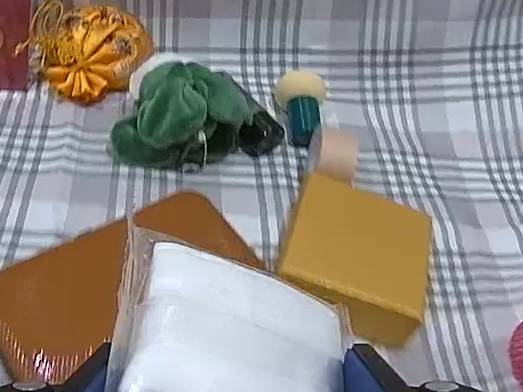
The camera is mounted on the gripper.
Question: Does the green plush toy come in wider than 110 mm?
Answer: Nope.

Question: To get to the brown case @ (49, 310), must the green plush toy move right or left in the picture?
Answer: Left.

Question: In the frame, which way do you look from the brown case @ (49, 310) to find the green plush toy: down or up?
Answer: Up.

